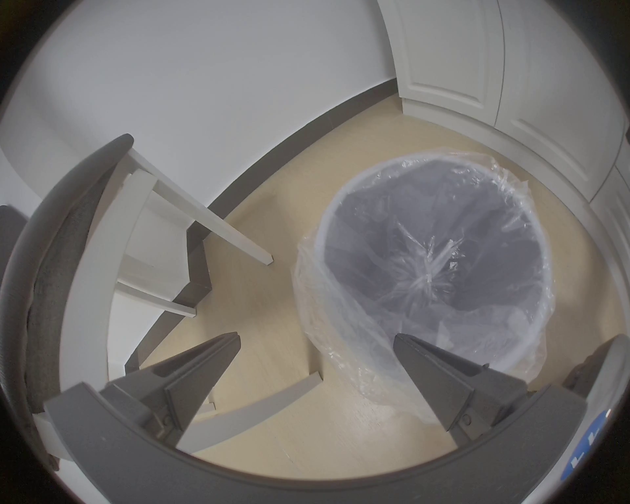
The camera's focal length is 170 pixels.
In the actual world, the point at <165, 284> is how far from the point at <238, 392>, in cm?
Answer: about 38.5 centimetres
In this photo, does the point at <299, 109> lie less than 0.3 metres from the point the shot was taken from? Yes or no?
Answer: no
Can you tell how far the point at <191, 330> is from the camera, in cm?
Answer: about 50.3 centimetres
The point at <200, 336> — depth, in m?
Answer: about 0.477 metres
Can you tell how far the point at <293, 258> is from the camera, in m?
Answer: about 0.471 metres
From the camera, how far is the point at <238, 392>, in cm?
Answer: about 35.2 centimetres
